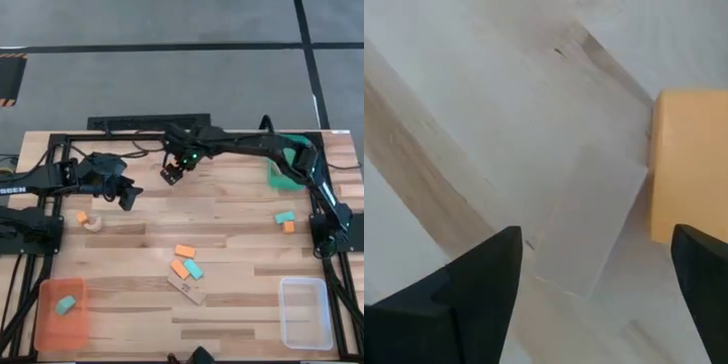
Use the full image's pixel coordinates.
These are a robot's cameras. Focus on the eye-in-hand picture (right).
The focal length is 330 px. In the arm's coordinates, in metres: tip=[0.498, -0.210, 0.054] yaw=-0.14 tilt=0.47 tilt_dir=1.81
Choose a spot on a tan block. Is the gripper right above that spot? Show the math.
Tan block: at (584, 218)
Spot straight below the gripper: (604, 234)
Offset right in the picture: about -0.008 m
Offset up in the picture: about 0.006 m
Picture right, in the arm's axes = (cos(yaw), sin(yaw)) = (cos(-0.14), sin(-0.14)) = (0.990, -0.140)
Picture up, in the arm's axes = (-sin(yaw), cos(yaw)) = (0.140, 0.990)
Move = offset right * picture right + offset up * picture up = -0.008 * (0.990, -0.140) + 0.006 * (0.140, 0.990) = (-0.007, 0.007) m
New position = tip + move = (0.498, -0.210) + (-0.007, 0.007) = (0.491, -0.203) m
Length of the move = sqrt((-0.007)^2 + 0.007^2) = 0.010 m
Lined up (within 0.02 m)? 0.010 < 0.02, so yes
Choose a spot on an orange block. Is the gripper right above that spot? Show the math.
Orange block: at (693, 161)
Spot straight below the gripper: (604, 234)
Offset right in the picture: about 0.034 m
Offset up in the picture: about 0.028 m
Picture right, in the arm's axes = (cos(yaw), sin(yaw)) = (cos(-0.14), sin(-0.14)) = (0.990, -0.140)
Picture up, in the arm's axes = (-sin(yaw), cos(yaw)) = (0.140, 0.990)
Move = offset right * picture right + offset up * picture up = 0.034 * (0.990, -0.140) + 0.028 * (0.140, 0.990) = (0.038, 0.023) m
New position = tip + move = (0.498, -0.210) + (0.038, 0.023) = (0.536, -0.187) m
Length of the move = sqrt(0.038^2 + 0.023^2) = 0.044 m
Lined up (within 0.02 m)? 0.044 >= 0.02, so no
